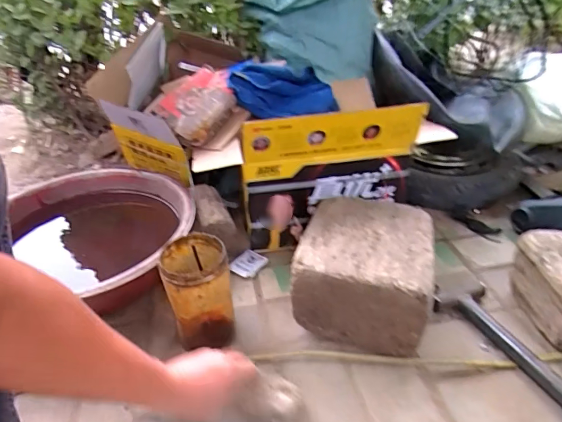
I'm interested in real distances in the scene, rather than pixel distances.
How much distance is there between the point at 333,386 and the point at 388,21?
1.097m

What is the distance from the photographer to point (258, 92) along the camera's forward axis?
874 millimetres

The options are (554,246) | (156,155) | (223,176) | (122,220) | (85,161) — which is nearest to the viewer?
(554,246)

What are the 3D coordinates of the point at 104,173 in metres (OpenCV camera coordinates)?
(-0.390, -0.082, 0.887)

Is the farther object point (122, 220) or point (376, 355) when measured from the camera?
point (122, 220)

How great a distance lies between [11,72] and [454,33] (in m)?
1.757

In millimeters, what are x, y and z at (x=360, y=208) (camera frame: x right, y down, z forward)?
(137, -4, 737)

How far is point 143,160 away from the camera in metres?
0.947

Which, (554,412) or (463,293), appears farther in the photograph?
(463,293)

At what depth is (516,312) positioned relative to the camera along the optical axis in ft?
2.336

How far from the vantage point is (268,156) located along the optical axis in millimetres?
748

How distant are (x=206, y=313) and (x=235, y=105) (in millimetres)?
480

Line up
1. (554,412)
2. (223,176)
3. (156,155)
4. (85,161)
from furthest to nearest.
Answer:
(85,161)
(223,176)
(156,155)
(554,412)

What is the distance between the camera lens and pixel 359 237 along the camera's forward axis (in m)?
0.663

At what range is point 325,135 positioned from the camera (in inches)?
28.95

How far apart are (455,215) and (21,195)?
3.054ft

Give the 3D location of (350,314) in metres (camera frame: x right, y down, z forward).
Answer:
(0.098, 0.150, 0.599)

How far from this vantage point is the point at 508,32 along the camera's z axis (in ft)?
4.761

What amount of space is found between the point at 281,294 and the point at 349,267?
19.9 centimetres

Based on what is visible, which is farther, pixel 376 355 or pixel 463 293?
pixel 463 293

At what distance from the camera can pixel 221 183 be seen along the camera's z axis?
1.028m

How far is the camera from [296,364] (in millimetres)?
627

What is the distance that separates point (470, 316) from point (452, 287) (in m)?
0.066
